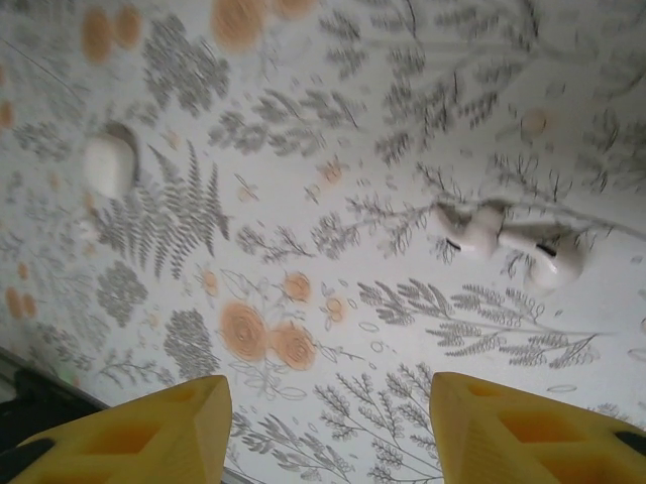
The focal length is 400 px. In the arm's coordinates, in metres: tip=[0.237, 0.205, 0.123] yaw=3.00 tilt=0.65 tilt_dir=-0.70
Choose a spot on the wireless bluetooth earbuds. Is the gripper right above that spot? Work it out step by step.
Wireless bluetooth earbuds: pixel (511, 242)
Going straight down, the gripper lands at: (454, 294)
Gap right in the image ≈ 0.024 m
Gap up in the image ≈ 0.026 m
Image right, in the arm's axes = (cos(yaw), sin(yaw)) = (cos(3.00), sin(3.00)) = (-0.990, 0.141)
Image up, in the arm's axes = (-sin(yaw), cos(yaw)) = (-0.141, -0.990)
Move = gap right × image right + gap up × image up = 0.024 × (-0.990, 0.141) + 0.026 × (-0.141, -0.990) = (-0.027, -0.022) m
Goal = tip + move = (0.237, 0.205) + (-0.027, -0.022) = (0.210, 0.183) m
Distance to move = √((-0.027)² + (-0.022)²) = 0.035 m
Lined up (within 0.02 m)? 0.035 ≥ 0.02, so no
